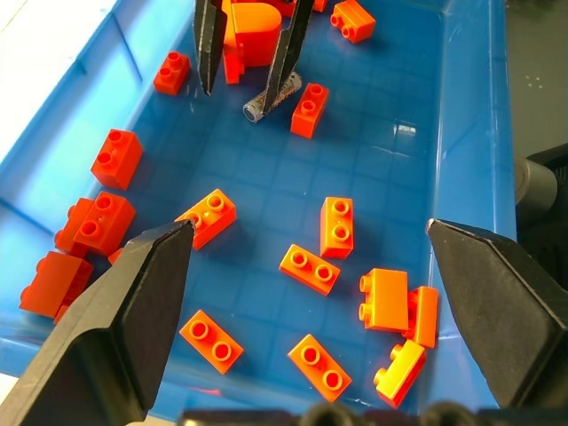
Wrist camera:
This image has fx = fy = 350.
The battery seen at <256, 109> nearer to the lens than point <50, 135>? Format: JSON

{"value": false}

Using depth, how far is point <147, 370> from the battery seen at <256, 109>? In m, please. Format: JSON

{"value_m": 0.187}

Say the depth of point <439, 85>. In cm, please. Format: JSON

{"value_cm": 25.6}

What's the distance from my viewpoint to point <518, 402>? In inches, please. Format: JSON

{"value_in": 2.6}

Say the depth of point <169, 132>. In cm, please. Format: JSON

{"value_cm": 22.3}

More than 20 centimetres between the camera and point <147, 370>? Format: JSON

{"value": false}

